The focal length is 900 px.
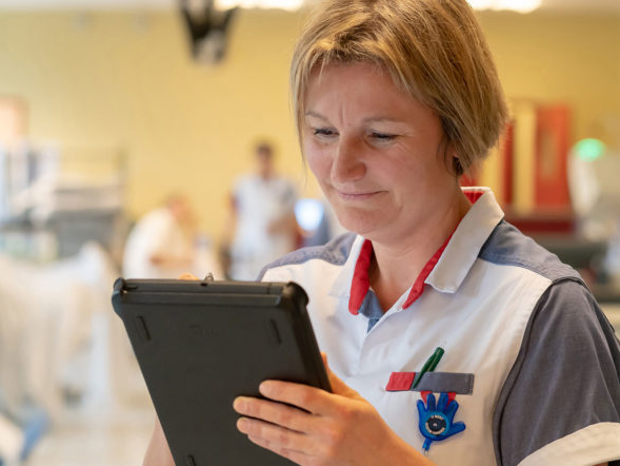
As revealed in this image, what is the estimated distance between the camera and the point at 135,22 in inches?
427

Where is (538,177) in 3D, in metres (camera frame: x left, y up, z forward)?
(-2.82, 0.68, 11.05)

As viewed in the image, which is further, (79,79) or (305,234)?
(79,79)

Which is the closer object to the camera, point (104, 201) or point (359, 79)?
point (359, 79)

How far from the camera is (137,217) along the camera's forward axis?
1088cm

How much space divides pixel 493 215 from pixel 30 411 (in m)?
4.33

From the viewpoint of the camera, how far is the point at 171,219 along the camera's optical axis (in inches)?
234

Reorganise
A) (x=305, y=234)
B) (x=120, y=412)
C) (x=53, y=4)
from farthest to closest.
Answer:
1. (x=53, y=4)
2. (x=305, y=234)
3. (x=120, y=412)

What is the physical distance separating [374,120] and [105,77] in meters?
10.4

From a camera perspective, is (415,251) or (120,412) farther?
(120,412)

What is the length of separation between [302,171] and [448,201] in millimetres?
220

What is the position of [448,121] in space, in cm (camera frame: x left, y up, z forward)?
(-15, 12, 96)

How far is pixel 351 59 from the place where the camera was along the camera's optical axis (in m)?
0.93

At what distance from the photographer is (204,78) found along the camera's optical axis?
35.8ft

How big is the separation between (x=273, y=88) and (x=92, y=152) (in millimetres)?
2319

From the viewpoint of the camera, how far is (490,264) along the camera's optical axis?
3.31 feet

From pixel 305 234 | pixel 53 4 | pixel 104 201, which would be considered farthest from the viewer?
pixel 53 4

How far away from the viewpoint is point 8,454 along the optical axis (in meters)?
2.81

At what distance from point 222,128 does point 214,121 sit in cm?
13

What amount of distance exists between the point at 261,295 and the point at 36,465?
3604mm

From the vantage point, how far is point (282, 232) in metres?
7.15

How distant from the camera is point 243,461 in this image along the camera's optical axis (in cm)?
96

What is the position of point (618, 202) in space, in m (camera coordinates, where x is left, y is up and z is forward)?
(-1.54, 0.15, 4.48)
